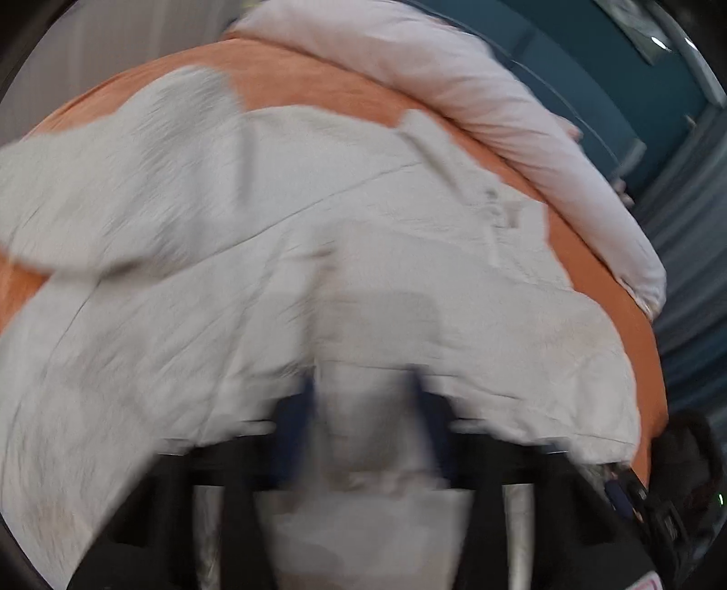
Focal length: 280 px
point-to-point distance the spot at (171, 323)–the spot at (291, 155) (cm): 14.3
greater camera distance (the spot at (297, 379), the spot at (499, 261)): spot at (499, 261)
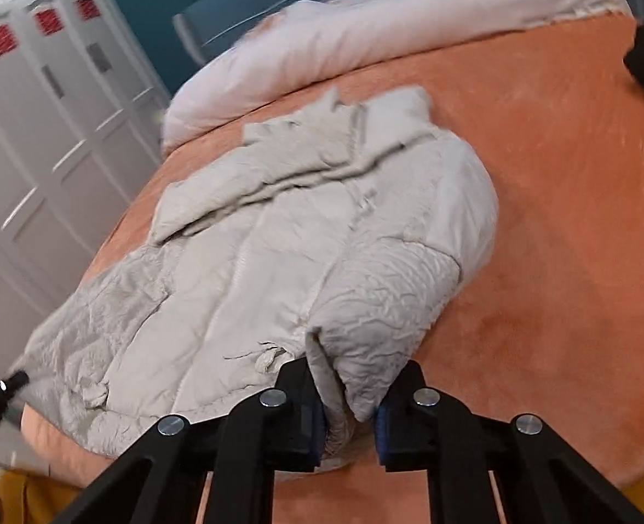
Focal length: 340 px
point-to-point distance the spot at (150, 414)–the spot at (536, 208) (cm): 39.4
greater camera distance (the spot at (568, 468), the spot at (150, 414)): spot at (150, 414)
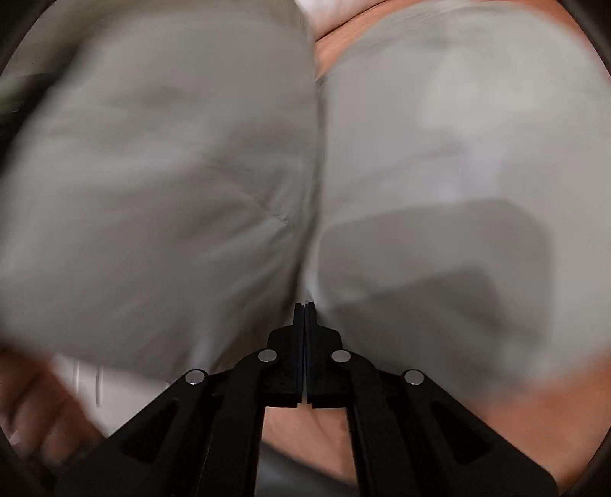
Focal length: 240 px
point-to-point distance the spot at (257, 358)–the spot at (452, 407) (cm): 6.9
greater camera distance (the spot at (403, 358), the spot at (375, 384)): spot at (403, 358)
